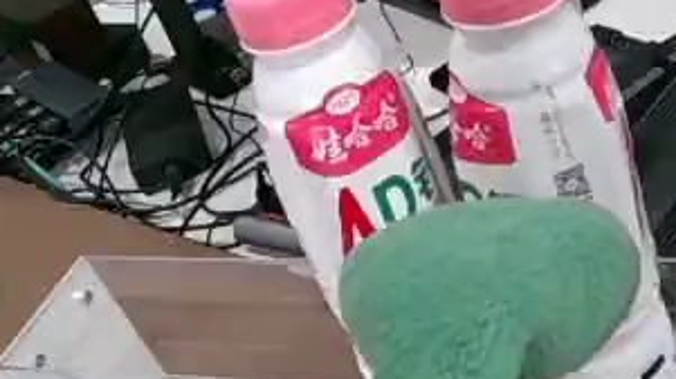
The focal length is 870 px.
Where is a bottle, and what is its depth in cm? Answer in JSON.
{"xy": [540, 117], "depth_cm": 26.7}
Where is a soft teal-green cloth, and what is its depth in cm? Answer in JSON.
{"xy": [474, 301], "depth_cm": 14.4}
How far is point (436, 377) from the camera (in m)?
0.134
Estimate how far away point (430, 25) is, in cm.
109.0
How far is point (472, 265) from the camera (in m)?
0.151
